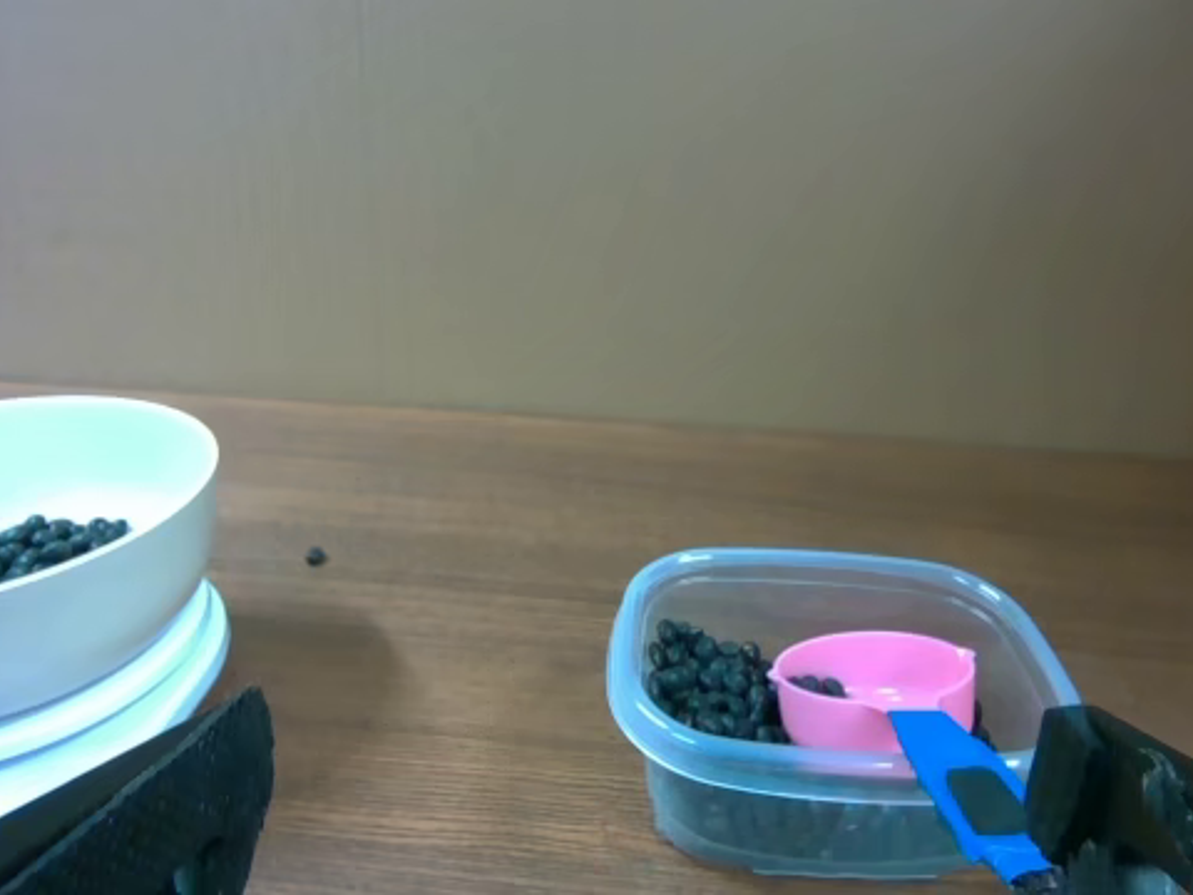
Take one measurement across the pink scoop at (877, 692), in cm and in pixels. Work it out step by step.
Actual size ≈ 7.0 cm
Edge pixels: (779, 692), (973, 692)
Apparent size = 973 − 779 = 194 px
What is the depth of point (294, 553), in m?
0.446
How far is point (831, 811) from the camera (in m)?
0.256
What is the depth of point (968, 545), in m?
0.504
